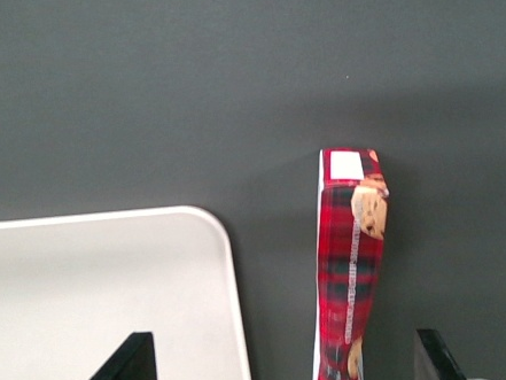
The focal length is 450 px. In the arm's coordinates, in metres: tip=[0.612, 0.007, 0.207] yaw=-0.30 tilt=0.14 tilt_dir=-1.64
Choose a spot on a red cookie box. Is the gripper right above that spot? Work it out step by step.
Red cookie box: at (351, 265)
Where the gripper would land: (288, 187)
Offset right in the image ~ 0.039 m
Offset up in the image ~ -0.027 m
Image right, in the arm's axes = (cos(yaw), sin(yaw)) = (cos(-0.30), sin(-0.30)) = (0.955, -0.296)
Image up, in the arm's axes = (-sin(yaw), cos(yaw)) = (0.296, 0.955)
Move = offset right * image right + offset up * image up = 0.039 * (0.955, -0.296) + (-0.027) * (0.296, 0.955) = (0.029, -0.037) m
New position = tip + move = (0.612, 0.007) + (0.029, -0.037) = (0.641, -0.030) m
Length of the move = sqrt(0.029**2 + (-0.037)**2) = 0.047 m
Lined up (within 0.02 m)? 0.047 >= 0.02, so no
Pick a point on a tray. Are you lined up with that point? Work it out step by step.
Tray: at (83, 288)
Where the gripper would land: (288, 187)
Offset right in the image ~ -0.167 m
Offset up in the image ~ -0.081 m
Image right, in the arm's axes = (cos(yaw), sin(yaw)) = (cos(-0.30), sin(-0.30)) = (0.955, -0.296)
Image up, in the arm's axes = (-sin(yaw), cos(yaw)) = (0.296, 0.955)
Move = offset right * image right + offset up * image up = -0.167 * (0.955, -0.296) + (-0.081) * (0.296, 0.955) = (-0.183, -0.028) m
New position = tip + move = (0.612, 0.007) + (-0.183, -0.028) = (0.429, -0.021) m
Length of the move = sqrt((-0.183)**2 + (-0.028)**2) = 0.185 m
Lined up (within 0.02 m)? 0.185 >= 0.02, so no
